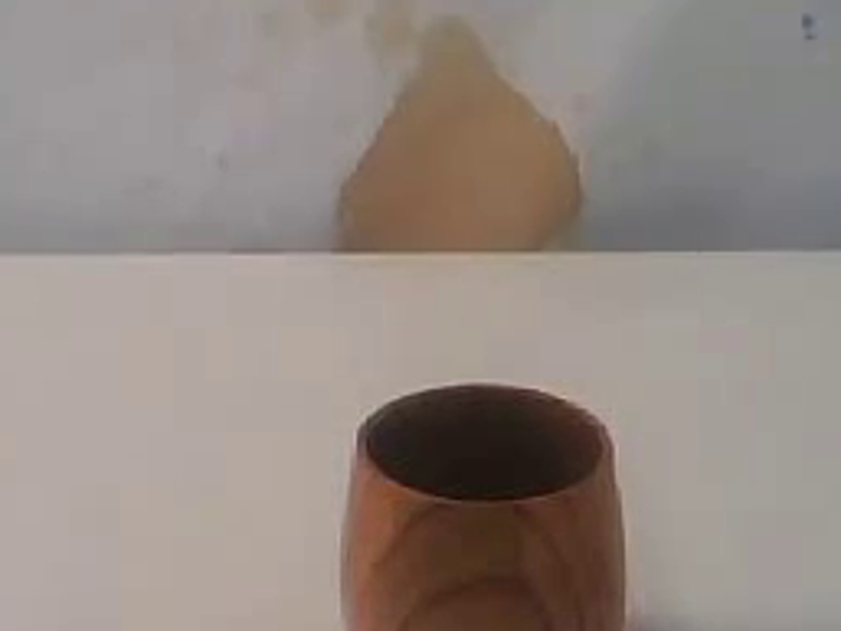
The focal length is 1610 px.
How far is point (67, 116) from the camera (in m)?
0.78
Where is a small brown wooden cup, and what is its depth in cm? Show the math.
Position in the image: (482, 531)
Edges: (345, 563), (623, 563)
Span in the image = 623 - 345 = 278 px
Real span ≈ 7.2 cm
Distance = focal length · real span / span in the image = 1610 · 7.2 / 278 = 41.7 cm
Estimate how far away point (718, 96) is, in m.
0.74
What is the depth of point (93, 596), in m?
0.50
